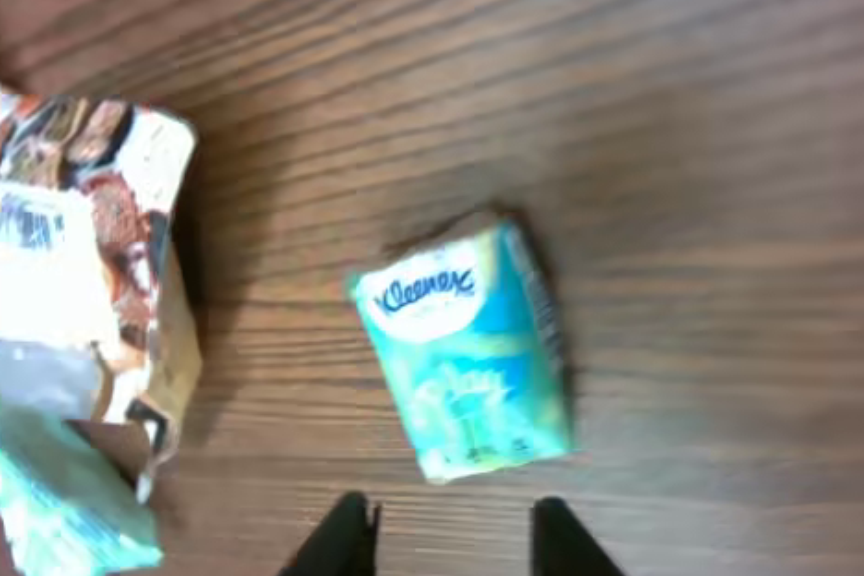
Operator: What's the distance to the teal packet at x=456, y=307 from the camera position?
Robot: Roughly 171 mm
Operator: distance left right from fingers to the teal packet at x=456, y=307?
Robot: Left: 4 mm
